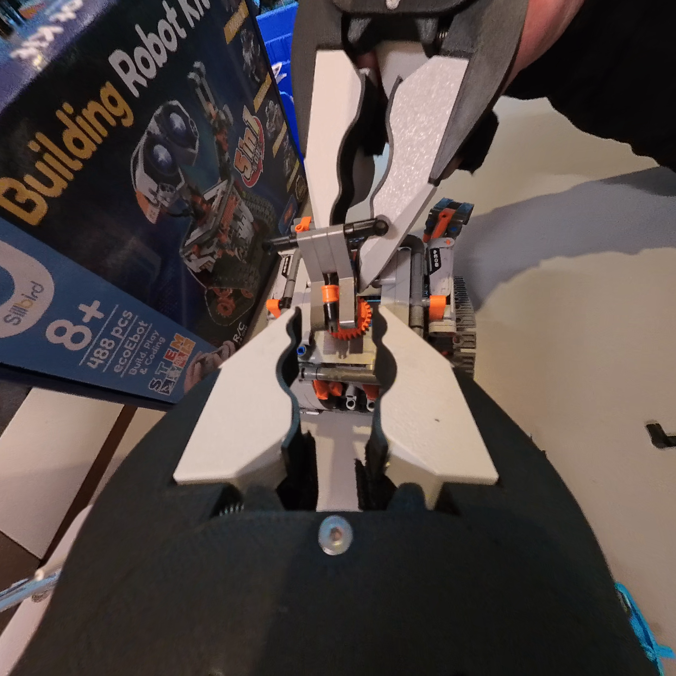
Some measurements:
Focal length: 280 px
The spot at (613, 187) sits 28 cm from the camera.
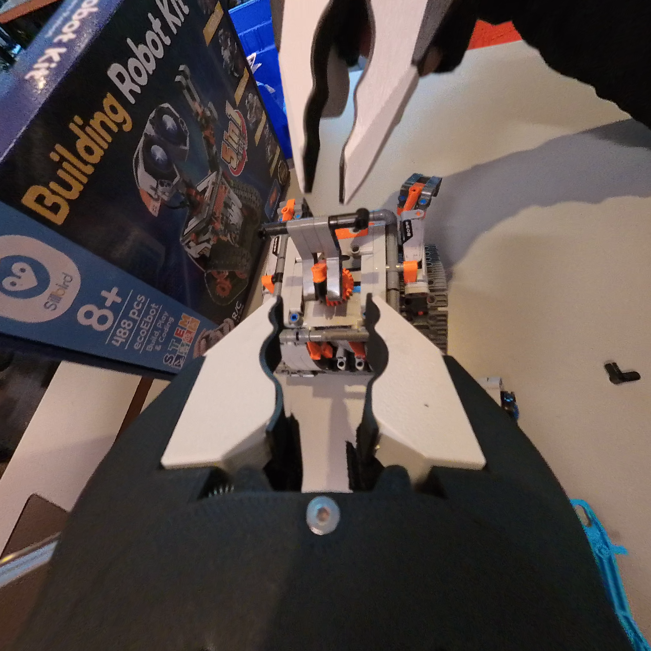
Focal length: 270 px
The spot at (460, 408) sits 7 cm from the camera.
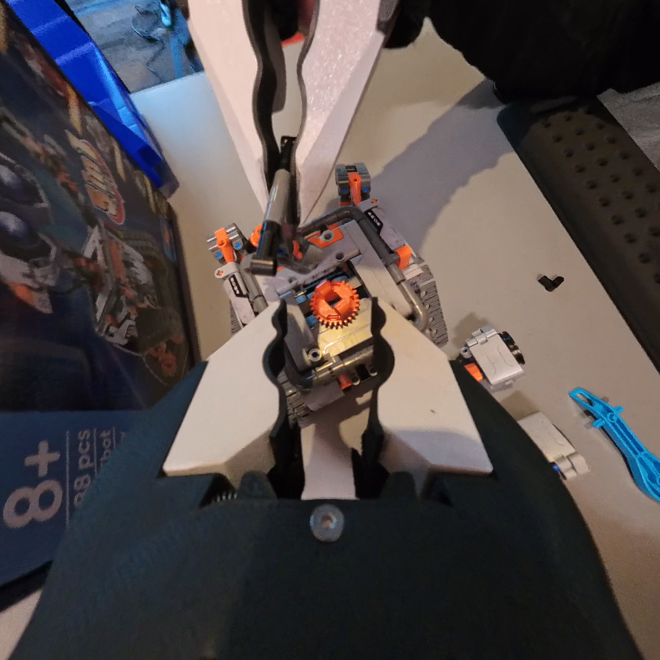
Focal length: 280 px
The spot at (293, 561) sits 4 cm from the camera.
